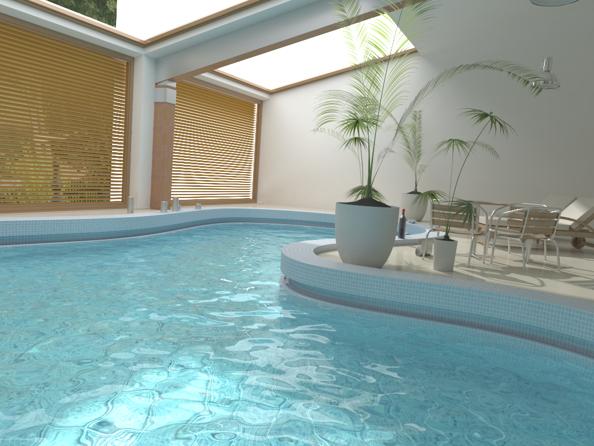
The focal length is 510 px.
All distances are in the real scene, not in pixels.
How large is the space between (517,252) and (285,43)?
5.39m

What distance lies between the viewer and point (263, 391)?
274 centimetres

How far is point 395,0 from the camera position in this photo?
839 cm

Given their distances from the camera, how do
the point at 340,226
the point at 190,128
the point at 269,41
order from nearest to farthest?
the point at 340,226
the point at 269,41
the point at 190,128

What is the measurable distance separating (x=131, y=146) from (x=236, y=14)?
3.35m

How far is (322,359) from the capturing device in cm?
328

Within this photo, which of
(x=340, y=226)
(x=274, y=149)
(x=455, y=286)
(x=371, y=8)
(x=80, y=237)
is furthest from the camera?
(x=274, y=149)

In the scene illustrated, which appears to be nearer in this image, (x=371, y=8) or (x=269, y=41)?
(x=371, y=8)

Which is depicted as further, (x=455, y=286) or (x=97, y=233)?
(x=97, y=233)

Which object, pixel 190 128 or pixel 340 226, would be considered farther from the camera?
pixel 190 128

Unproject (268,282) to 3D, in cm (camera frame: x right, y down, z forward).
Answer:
(-31, 64, 550)

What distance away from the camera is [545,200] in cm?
1032

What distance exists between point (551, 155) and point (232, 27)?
25.7ft

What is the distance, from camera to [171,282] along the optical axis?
518cm

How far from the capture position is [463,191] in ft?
42.2

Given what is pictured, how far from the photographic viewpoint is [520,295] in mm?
4023

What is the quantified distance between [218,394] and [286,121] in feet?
41.7

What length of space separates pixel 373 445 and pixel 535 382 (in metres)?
1.41

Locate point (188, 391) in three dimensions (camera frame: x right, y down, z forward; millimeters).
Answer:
(-567, 876, 2683)

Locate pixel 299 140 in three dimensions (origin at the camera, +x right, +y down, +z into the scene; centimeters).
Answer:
(7, -234, 1465)

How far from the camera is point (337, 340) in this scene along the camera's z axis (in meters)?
3.70

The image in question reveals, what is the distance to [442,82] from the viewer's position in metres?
12.9

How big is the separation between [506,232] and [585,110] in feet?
22.2
